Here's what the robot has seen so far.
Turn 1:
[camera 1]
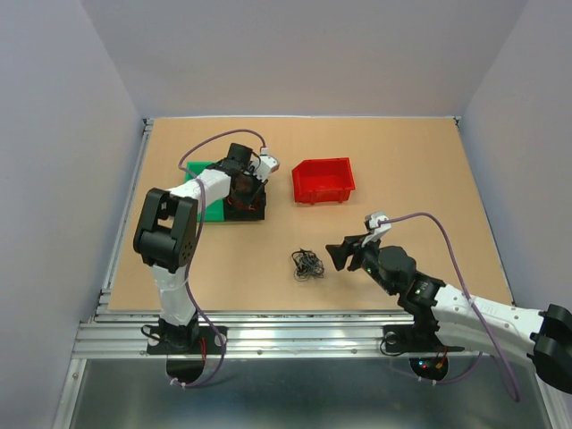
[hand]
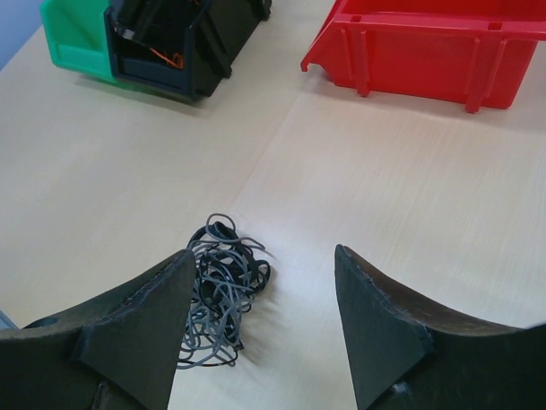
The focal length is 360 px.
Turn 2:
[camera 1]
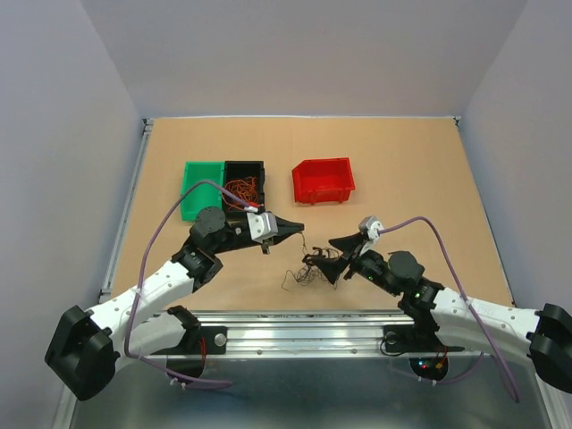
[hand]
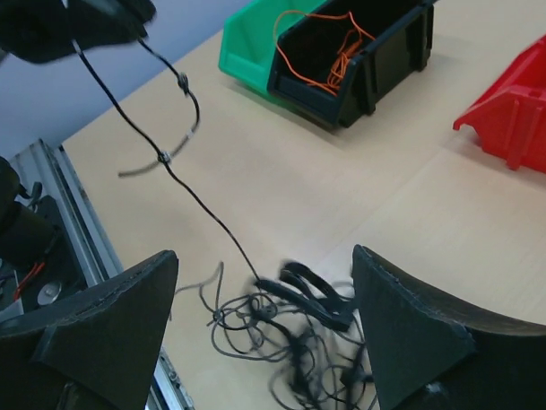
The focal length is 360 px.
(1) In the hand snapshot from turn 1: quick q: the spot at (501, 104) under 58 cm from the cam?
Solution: Yes.
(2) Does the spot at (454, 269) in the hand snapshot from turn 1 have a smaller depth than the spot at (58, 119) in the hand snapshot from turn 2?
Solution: Yes.
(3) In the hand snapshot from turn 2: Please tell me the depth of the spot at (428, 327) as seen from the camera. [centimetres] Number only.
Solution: 8
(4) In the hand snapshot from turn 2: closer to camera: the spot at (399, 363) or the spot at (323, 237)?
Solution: spot at (399, 363)
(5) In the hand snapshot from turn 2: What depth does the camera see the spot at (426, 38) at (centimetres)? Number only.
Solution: 38
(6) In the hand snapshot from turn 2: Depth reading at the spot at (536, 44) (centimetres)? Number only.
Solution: 32
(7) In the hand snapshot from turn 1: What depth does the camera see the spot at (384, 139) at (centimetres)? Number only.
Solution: 29
